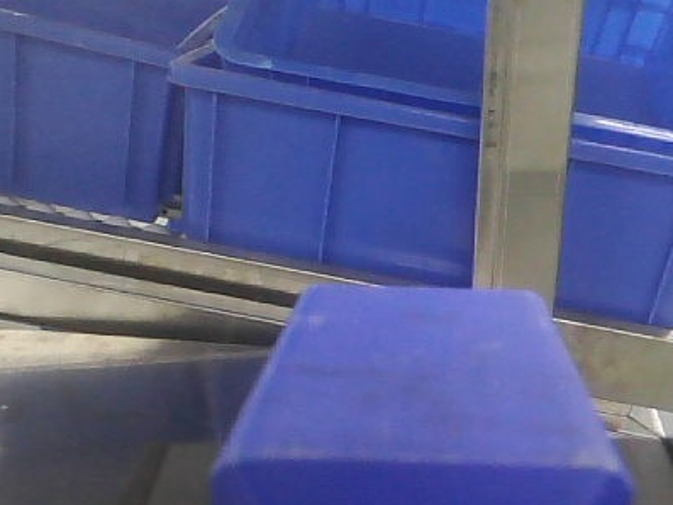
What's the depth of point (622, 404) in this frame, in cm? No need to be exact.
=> around 71 cm
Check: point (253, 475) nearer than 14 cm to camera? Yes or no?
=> yes
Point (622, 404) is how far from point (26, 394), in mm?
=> around 478 mm
